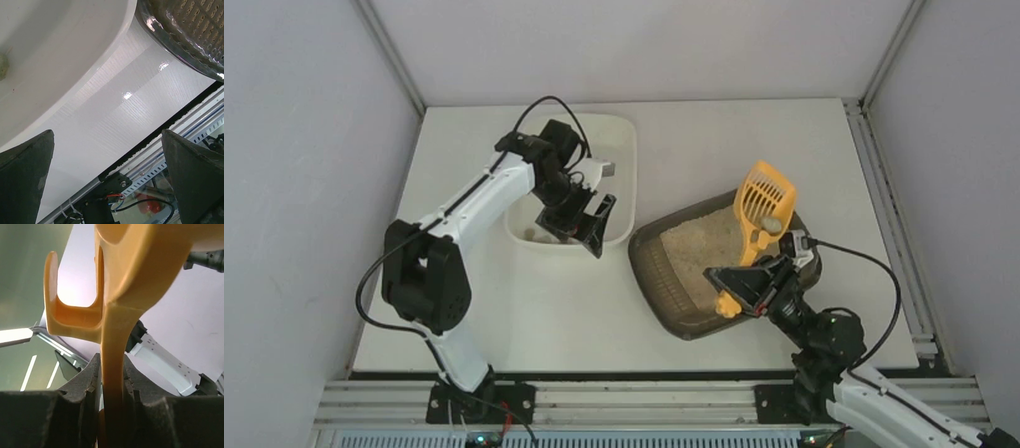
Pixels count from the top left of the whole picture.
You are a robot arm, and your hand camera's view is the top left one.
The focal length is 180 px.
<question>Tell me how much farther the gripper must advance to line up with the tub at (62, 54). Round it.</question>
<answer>4 inches more.</answer>
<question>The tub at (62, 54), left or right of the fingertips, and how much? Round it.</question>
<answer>Close to 2 inches left.</answer>
